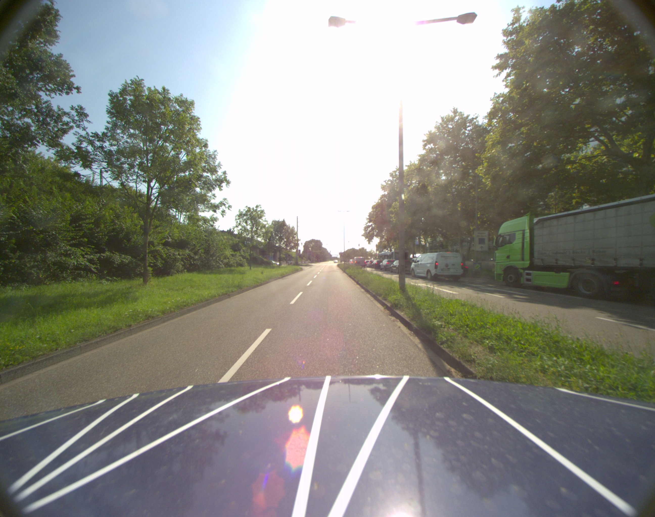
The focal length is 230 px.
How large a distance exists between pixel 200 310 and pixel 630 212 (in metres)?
14.6

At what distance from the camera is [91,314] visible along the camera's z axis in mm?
6449

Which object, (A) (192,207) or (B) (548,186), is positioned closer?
(A) (192,207)

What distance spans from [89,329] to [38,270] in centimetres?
783

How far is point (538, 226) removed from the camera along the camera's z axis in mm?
10757

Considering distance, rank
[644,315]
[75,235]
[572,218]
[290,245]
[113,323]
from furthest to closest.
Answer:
1. [290,245]
2. [75,235]
3. [572,218]
4. [644,315]
5. [113,323]

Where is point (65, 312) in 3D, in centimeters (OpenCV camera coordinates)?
(-742, 144, 648)

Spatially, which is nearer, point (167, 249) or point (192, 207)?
point (192, 207)

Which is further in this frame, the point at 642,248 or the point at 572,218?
the point at 572,218

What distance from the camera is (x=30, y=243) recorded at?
30.0ft

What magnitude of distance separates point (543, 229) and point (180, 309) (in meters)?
15.2

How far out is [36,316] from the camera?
5930 mm

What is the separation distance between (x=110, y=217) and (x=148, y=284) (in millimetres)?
5044

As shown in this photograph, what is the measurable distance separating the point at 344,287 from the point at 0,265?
13.5m

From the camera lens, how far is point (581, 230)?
8.95 meters

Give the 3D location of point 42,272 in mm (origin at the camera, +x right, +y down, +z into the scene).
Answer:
(-11582, 463, 9295)

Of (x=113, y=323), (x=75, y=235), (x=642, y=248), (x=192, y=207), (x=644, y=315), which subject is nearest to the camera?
(x=113, y=323)

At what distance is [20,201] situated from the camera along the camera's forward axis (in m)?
9.92

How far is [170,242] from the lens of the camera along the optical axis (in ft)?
54.0

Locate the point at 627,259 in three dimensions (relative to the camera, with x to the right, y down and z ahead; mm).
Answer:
(9665, -65, 7443)

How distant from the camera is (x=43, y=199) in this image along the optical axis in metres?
11.8

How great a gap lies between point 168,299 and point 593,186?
20.7 m

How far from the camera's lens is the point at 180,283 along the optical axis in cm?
1276
